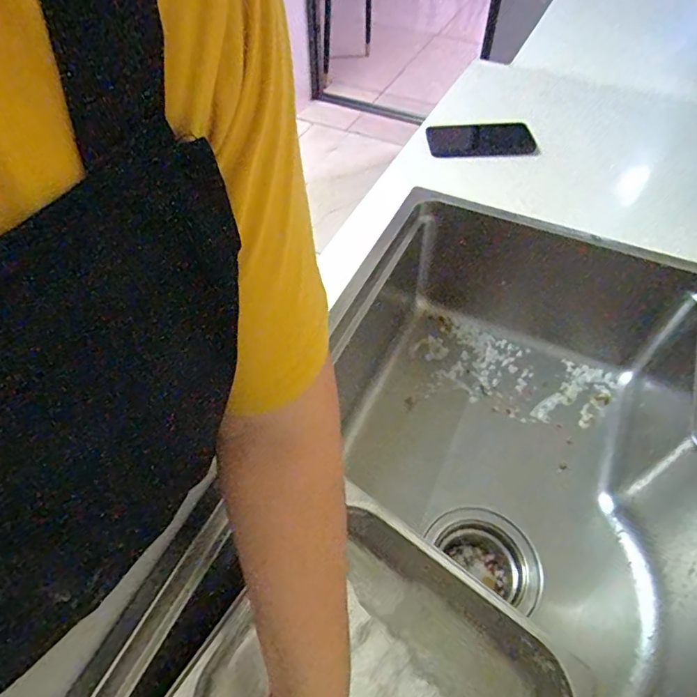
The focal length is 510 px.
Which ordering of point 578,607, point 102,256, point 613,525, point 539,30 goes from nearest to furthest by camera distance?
point 102,256 < point 578,607 < point 613,525 < point 539,30

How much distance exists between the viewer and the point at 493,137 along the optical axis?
80.0 centimetres

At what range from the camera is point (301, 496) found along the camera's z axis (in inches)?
12.56

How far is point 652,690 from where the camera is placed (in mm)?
521

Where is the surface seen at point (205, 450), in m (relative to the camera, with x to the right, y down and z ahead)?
(-0.074, 0.053, 0.263)

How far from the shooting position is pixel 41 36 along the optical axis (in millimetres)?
138

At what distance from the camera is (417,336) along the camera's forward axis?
2.626ft

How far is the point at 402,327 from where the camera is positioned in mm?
799

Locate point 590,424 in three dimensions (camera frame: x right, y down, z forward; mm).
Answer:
(342, 108, 722)

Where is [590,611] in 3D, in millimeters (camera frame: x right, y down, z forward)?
(266, 290, 564)

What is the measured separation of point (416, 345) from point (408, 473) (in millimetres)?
195

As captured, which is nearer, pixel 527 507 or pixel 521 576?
pixel 521 576

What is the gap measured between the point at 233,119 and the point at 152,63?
0.034 metres

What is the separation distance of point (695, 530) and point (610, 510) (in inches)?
4.87

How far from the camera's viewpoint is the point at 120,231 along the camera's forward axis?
7.95 inches

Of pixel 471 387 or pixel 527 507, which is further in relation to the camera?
pixel 471 387

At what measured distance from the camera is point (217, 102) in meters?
0.178

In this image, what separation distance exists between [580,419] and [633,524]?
15.5 centimetres

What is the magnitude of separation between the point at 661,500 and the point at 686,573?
3.29 inches

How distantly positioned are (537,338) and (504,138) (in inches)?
12.48

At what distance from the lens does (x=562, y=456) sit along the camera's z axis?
2.295 feet

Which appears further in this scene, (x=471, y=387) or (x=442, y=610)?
(x=471, y=387)

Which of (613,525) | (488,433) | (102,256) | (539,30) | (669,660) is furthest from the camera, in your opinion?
(539,30)
